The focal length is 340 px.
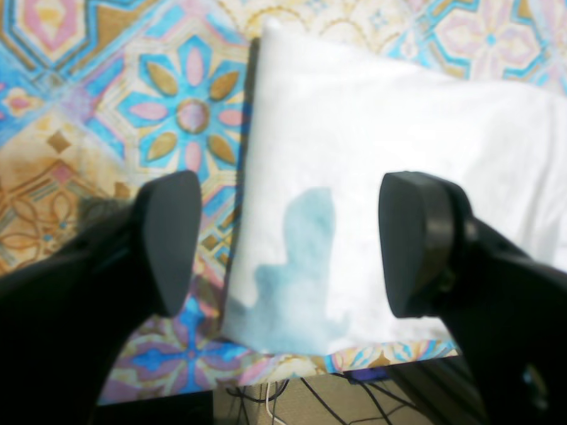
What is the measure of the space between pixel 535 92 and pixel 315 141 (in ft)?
0.525

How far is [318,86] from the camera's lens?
182 millimetres

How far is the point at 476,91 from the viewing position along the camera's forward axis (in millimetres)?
207

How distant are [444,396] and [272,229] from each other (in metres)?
0.263

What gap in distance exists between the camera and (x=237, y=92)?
18.1 centimetres

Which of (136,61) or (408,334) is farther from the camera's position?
(408,334)

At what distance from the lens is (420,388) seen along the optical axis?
0.346 meters

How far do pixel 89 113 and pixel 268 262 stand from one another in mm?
114

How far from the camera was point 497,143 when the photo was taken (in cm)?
21.5

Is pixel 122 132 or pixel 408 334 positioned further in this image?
pixel 408 334

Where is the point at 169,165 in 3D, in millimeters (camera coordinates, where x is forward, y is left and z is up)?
(177, 58, 24)

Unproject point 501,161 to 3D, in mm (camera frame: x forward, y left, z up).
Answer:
(218, -144, 34)

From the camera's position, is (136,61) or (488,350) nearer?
(488,350)

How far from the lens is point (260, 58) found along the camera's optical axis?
178mm

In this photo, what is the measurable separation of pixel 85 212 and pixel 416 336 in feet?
0.700

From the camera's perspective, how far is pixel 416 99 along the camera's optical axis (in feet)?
0.646

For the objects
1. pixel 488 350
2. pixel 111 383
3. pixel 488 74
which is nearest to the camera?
pixel 488 350

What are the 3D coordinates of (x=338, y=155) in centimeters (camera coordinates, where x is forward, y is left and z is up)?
(19.0, -3.1, 3.2)

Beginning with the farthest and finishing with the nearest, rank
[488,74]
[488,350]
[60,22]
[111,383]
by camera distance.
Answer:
1. [488,74]
2. [111,383]
3. [60,22]
4. [488,350]

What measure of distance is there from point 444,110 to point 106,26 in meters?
0.185

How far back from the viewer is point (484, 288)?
7.3cm

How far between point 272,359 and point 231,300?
4.7cm

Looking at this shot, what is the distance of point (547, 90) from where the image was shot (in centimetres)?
23.6
